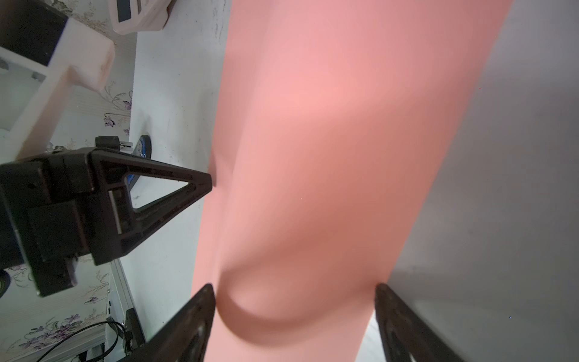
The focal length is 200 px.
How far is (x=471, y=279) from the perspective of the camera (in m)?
0.075

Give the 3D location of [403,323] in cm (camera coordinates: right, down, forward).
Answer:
(4.0, 4.8, 7.2)

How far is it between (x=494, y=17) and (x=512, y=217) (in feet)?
0.203

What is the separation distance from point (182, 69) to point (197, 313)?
230 millimetres

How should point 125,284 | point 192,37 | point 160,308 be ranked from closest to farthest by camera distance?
point 192,37 < point 160,308 < point 125,284

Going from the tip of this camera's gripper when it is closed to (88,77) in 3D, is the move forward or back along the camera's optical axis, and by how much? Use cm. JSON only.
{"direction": "forward", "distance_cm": 2.4}

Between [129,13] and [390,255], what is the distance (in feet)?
1.206

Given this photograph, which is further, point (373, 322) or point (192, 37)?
point (192, 37)

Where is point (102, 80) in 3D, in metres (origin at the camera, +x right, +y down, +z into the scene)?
(-0.116, -0.057, 0.124)

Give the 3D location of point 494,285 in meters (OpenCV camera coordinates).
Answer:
(0.071, 0.035, 0.071)

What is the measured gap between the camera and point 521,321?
0.067 meters

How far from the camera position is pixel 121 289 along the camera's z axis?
0.428 metres

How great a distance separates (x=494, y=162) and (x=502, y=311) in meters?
0.048

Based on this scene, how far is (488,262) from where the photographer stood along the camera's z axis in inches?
2.82

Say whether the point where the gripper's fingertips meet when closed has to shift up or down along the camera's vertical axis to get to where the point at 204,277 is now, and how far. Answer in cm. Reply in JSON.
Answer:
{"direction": "down", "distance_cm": 4.0}

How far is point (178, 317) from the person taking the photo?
0.072 meters

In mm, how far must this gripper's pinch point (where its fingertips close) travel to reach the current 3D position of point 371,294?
38

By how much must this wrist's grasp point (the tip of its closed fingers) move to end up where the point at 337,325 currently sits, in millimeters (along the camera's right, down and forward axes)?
(23, 20, 10)

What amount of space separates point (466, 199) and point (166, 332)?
0.369 ft

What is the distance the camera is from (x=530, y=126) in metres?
0.064

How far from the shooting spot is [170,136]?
0.248m

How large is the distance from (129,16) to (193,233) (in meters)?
0.263

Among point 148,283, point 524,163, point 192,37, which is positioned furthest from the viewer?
point 148,283

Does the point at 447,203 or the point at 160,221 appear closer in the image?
the point at 447,203

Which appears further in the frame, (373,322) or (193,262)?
(193,262)

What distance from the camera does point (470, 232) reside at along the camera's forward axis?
0.074 meters

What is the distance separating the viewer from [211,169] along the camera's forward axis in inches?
7.34
